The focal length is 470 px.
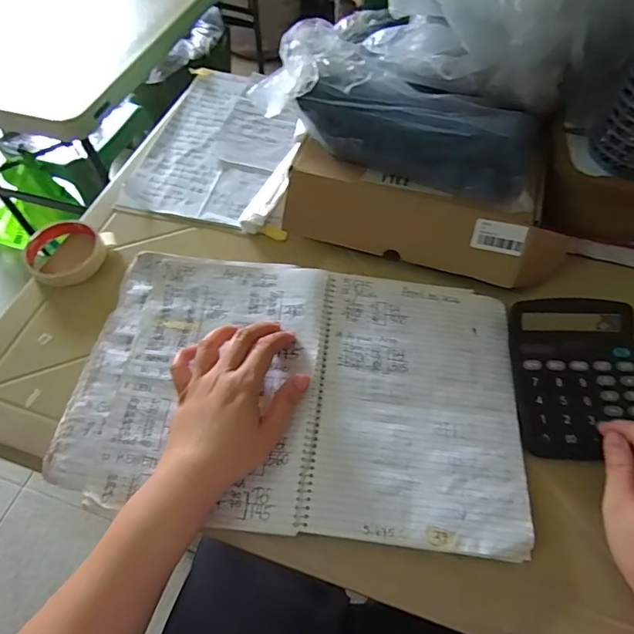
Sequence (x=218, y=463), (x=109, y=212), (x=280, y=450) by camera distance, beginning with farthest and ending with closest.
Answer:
(x=109, y=212), (x=280, y=450), (x=218, y=463)

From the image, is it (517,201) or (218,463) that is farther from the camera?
(517,201)

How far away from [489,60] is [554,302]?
24.2 centimetres

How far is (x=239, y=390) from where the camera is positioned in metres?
0.383

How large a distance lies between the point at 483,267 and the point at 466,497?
0.234 metres

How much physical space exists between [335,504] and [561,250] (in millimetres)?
352

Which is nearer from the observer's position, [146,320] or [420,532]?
[420,532]

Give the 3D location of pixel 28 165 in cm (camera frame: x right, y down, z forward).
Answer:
(-77.0, -40.4, 124.0)

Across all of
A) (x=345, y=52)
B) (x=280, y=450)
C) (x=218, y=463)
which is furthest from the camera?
(x=345, y=52)

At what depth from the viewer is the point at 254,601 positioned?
0.503 m

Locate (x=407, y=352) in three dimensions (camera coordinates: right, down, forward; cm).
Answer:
(8.7, 3.4, 44.7)

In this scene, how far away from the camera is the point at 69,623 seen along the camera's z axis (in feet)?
1.018

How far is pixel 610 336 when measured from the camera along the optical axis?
0.441 metres

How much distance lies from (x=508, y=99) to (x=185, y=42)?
1518mm

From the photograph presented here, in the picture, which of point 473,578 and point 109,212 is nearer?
point 473,578

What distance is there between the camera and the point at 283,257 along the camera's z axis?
0.545 m

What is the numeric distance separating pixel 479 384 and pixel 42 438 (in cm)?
40.9

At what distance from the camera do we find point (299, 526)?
1.197 feet

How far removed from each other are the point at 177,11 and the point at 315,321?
1.031 m

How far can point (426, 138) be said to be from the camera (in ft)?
1.515

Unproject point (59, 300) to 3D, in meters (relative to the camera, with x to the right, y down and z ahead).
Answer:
(-0.272, -0.018, 0.492)

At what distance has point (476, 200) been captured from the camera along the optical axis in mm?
467

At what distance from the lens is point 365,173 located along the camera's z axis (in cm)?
50.3
